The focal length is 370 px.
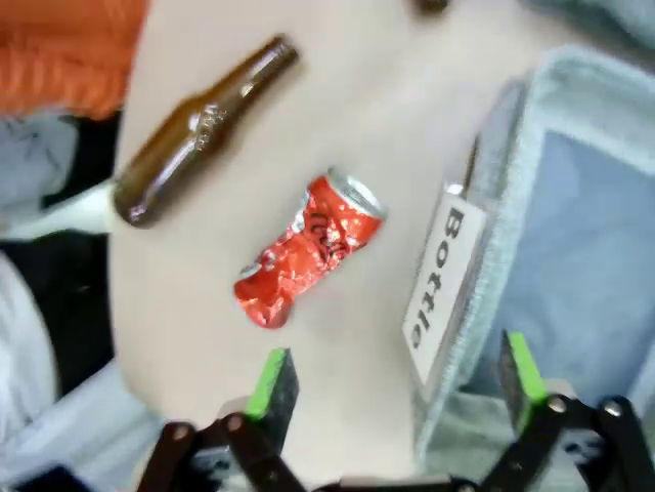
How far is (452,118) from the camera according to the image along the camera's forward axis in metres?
0.238

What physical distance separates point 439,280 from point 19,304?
458 millimetres

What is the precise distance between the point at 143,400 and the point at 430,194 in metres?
0.402

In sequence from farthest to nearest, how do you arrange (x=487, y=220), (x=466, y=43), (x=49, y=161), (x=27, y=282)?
(x=49, y=161) → (x=27, y=282) → (x=466, y=43) → (x=487, y=220)

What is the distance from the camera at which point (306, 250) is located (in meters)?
0.252

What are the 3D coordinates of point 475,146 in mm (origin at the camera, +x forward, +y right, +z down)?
(238, 103, -73)

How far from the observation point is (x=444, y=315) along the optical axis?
0.203 metres

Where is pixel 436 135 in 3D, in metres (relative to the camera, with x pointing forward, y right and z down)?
(0.244, 0.076, -0.081)

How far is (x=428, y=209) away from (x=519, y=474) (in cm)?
21.2

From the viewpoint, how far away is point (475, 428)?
0.816ft

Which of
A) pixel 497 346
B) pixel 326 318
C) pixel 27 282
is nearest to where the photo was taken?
pixel 497 346

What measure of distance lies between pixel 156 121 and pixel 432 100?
0.800 feet

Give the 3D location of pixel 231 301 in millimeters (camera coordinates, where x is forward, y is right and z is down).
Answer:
(321, -85, 45)

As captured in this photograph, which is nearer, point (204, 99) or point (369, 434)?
point (204, 99)

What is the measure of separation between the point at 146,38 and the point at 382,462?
18.61 inches

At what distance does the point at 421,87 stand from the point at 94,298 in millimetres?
489

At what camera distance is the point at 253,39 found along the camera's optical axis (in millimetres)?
266

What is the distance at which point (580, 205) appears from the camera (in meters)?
0.218

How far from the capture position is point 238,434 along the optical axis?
0.090m

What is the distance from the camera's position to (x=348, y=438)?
0.318m

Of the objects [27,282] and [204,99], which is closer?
[204,99]

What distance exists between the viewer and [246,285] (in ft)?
0.875

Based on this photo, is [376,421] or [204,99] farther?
[376,421]
